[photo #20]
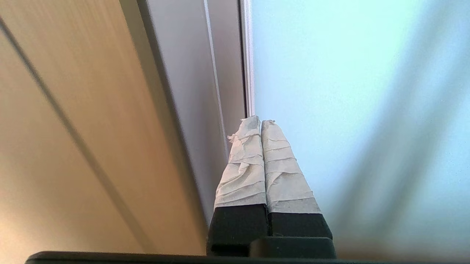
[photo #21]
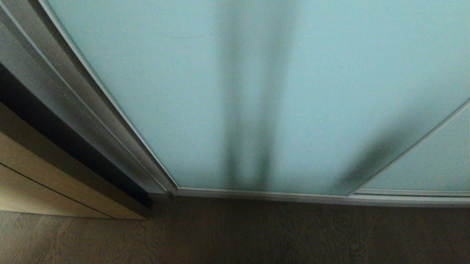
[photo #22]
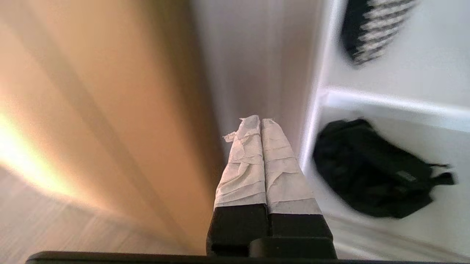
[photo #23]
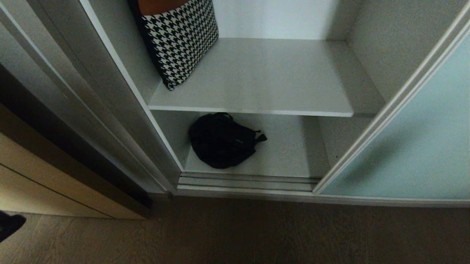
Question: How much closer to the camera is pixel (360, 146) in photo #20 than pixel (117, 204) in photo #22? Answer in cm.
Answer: 17.5 cm

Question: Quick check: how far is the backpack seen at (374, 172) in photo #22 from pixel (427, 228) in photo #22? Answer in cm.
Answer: 20.1 cm

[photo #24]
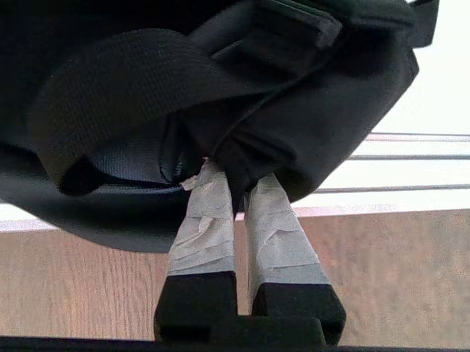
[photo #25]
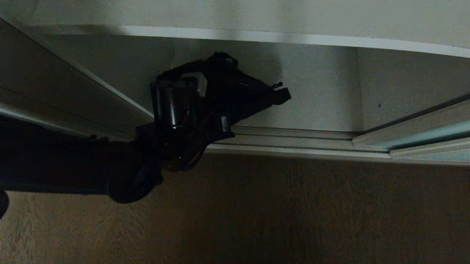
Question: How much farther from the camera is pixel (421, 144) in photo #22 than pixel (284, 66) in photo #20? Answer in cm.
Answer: 38.8 cm

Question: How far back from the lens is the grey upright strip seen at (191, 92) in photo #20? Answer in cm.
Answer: 47.3 cm

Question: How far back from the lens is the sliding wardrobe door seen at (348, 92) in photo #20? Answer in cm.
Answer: 46.7 cm

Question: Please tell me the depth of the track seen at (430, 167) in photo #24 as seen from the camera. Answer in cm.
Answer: 47.4 cm

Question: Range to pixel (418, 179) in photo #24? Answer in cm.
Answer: 46.9 cm

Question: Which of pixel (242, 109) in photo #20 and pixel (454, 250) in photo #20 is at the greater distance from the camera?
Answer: pixel (454, 250) in photo #20

